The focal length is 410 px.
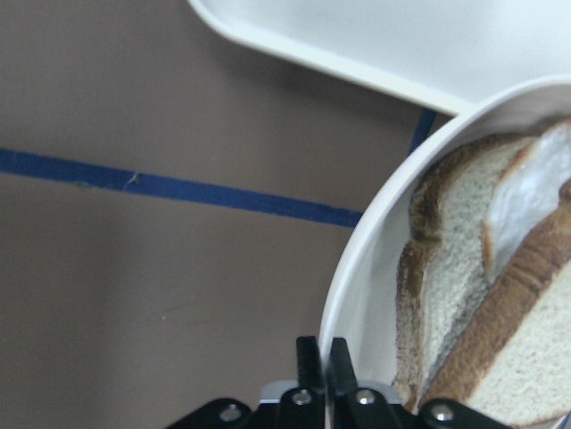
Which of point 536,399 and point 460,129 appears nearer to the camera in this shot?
point 460,129

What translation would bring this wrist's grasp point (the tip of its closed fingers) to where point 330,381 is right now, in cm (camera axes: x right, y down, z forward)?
(0.1, -0.4, -2.7)

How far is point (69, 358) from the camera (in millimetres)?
215

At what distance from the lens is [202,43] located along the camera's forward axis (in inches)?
7.56

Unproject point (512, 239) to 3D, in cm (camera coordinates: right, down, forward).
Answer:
(9.3, 0.9, 17.0)

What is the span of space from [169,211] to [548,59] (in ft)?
0.810

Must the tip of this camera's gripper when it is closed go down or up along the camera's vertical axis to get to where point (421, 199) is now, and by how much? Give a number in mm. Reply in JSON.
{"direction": "up", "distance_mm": 64}

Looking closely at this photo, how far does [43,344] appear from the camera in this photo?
209 millimetres

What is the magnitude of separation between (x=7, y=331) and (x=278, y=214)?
0.481 ft

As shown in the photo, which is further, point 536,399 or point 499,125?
point 536,399

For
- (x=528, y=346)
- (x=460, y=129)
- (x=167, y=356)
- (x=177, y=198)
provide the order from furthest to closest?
(x=167, y=356)
(x=177, y=198)
(x=528, y=346)
(x=460, y=129)

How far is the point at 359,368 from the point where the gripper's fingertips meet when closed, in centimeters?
3.0

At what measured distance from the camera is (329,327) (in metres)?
0.148

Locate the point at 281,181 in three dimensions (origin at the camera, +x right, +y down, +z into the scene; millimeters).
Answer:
(-3, -19, 225)

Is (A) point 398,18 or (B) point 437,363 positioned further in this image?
(A) point 398,18

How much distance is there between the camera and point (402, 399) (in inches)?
7.13

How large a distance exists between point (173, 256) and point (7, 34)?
0.396 ft

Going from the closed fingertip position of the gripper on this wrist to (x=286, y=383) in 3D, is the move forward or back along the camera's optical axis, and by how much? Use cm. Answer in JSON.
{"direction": "back", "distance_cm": 3.5}

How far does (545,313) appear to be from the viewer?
171 mm

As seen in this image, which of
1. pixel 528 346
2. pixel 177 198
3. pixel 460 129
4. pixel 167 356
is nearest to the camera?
pixel 460 129

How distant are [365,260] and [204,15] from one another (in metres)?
0.130

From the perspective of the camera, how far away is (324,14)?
0.205 meters

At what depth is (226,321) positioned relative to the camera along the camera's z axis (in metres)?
0.237

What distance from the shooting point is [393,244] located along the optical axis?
0.173 m

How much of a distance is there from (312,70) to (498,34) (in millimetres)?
118

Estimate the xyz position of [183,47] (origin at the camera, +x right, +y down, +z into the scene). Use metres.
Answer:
(-0.048, -0.077, 0.190)

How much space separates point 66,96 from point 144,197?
0.182ft
